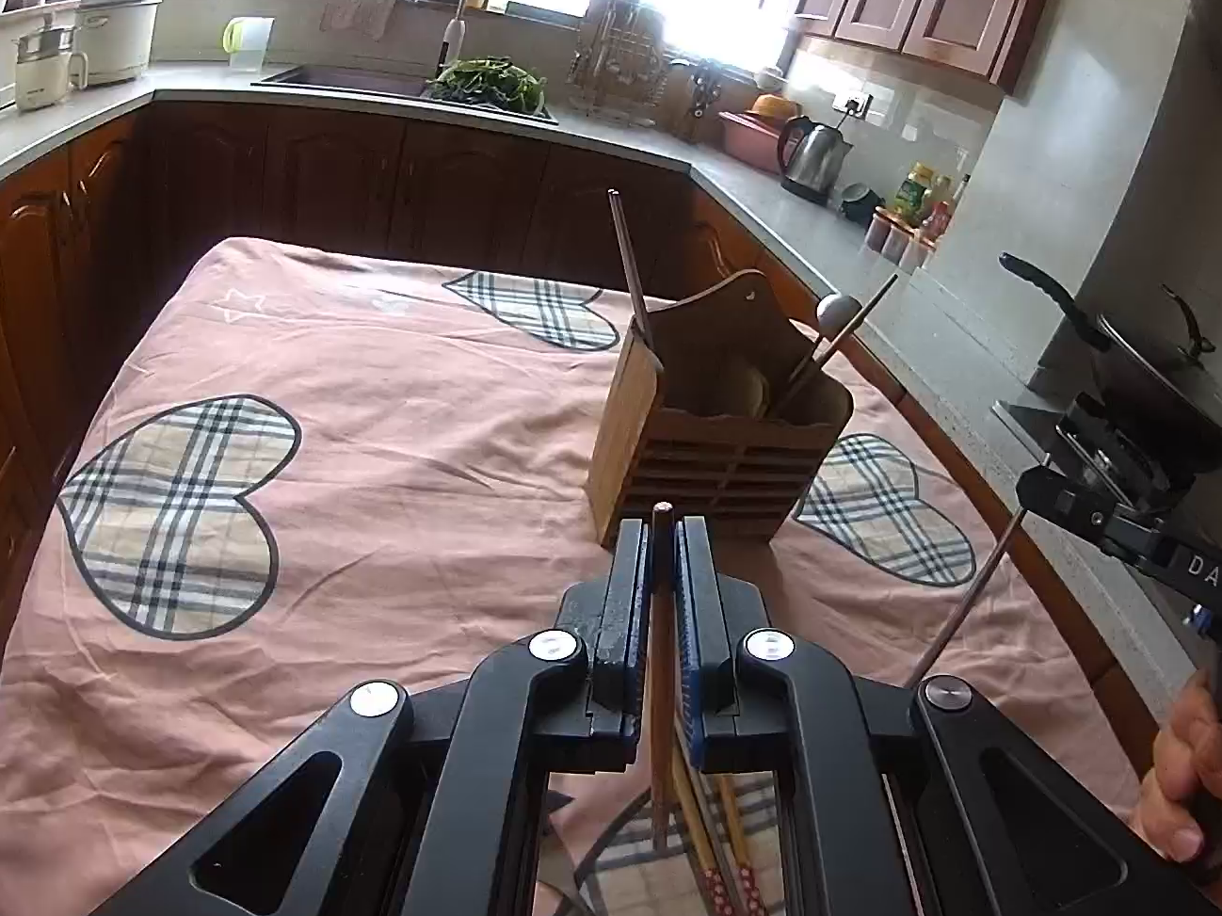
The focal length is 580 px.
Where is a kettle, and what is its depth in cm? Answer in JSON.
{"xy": [822, 148], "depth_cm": 149.6}
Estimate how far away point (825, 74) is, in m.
1.79
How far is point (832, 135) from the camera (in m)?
1.48
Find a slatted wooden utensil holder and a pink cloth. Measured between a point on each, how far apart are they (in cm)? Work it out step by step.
Slatted wooden utensil holder: pixel (675, 437), depth: about 34.3 cm
Pink cloth: pixel (429, 518), depth: about 34.7 cm
Offset in the image plane: about 16.6 cm
Depth offset = 34.7 - 34.3 = 0.4 cm
Straight-line distance = sqrt(offset in the image plane^2 + depth offset^2) = sqrt(16.6^2 + 0.4^2) = 16.6 cm
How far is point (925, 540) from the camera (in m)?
0.48
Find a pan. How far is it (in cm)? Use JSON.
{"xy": [1135, 374], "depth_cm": 57.1}
